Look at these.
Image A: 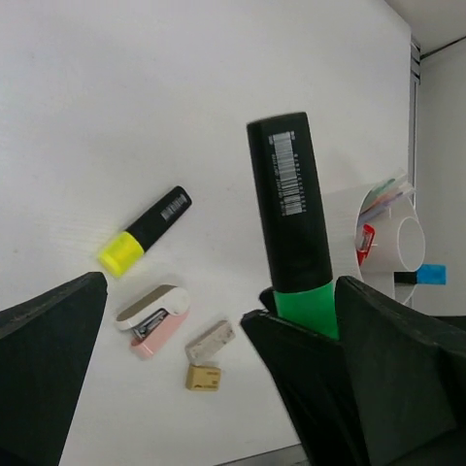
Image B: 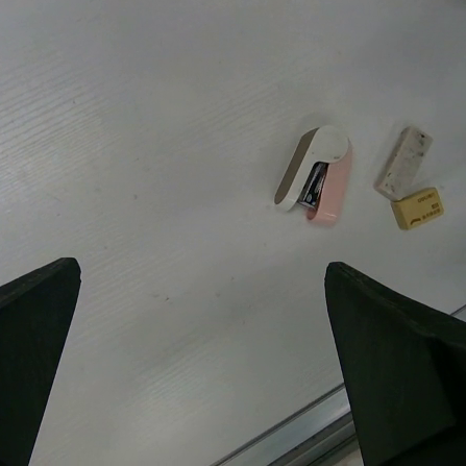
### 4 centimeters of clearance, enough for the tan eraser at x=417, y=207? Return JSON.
{"answer": true}

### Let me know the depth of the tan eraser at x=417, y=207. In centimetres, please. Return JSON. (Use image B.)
{"answer_cm": 29.8}

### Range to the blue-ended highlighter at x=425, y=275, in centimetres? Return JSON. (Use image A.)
{"answer_cm": 45.8}

